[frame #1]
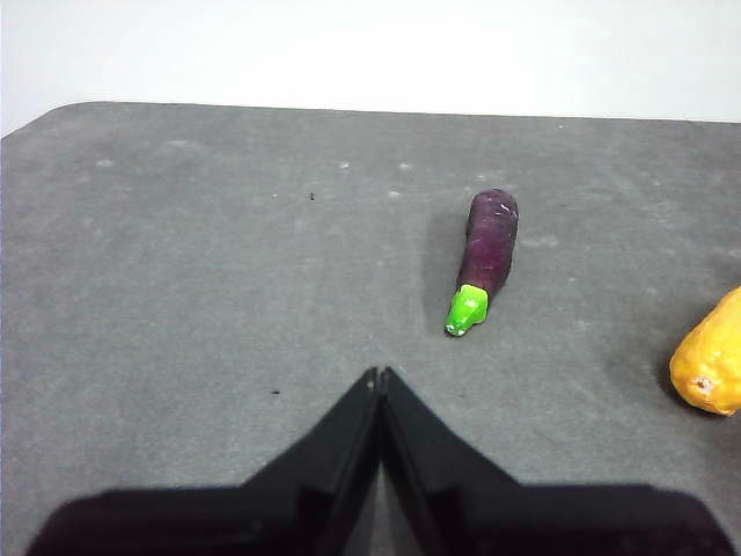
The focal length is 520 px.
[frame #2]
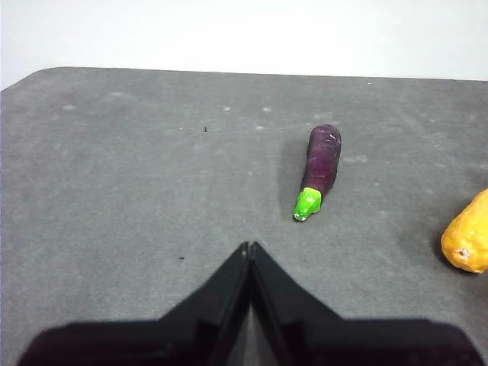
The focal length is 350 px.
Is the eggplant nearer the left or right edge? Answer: right
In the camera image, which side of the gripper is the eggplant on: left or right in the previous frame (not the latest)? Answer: right
